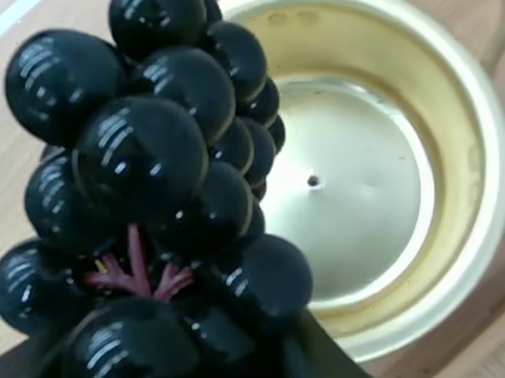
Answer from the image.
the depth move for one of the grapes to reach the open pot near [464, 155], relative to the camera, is farther
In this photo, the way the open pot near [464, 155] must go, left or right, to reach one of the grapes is left.
